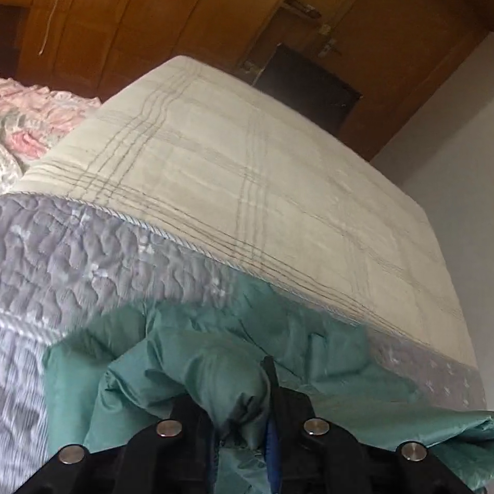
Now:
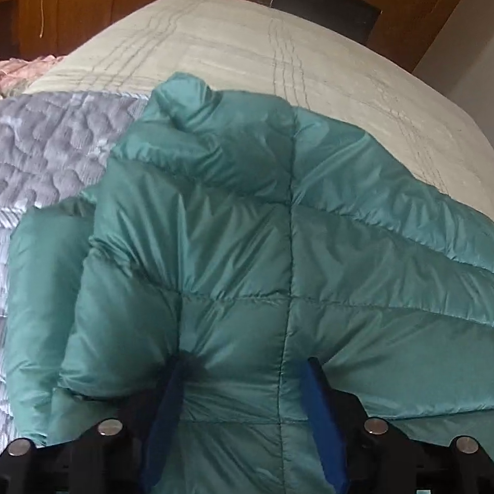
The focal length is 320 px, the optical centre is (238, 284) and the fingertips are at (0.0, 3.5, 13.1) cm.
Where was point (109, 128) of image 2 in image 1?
[100, 252]
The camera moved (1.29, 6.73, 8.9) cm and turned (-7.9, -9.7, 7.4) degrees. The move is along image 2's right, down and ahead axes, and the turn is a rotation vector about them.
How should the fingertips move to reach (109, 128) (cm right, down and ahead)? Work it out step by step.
Same point in image 1: (100, 252)
Lens distortion: too large to triangulate
Estimated depth ≈ 22.3 cm
Right of the camera ≈ -10.5 cm
Down from the camera ≈ -12.7 cm
From the fingertips = (right, down, depth) - fingertips = (-10.5, -12.7, 22.3) - (0.0, 3.5, 13.1) = (-10.5, -16.2, 9.2) cm
Between the fingers? no
